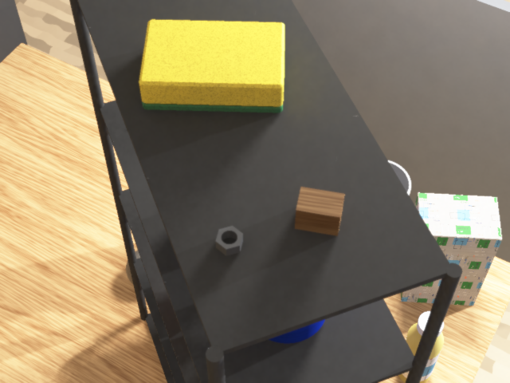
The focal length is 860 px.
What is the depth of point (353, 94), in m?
1.57
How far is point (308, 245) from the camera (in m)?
0.56
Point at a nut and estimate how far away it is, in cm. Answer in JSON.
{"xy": [229, 234], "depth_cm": 56.0}
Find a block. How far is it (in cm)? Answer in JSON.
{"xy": [319, 211], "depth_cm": 54.9}
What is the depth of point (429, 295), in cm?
116.9
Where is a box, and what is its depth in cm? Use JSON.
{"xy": [460, 242], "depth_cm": 105.8}
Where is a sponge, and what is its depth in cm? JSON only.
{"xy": [213, 66], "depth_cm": 61.4}
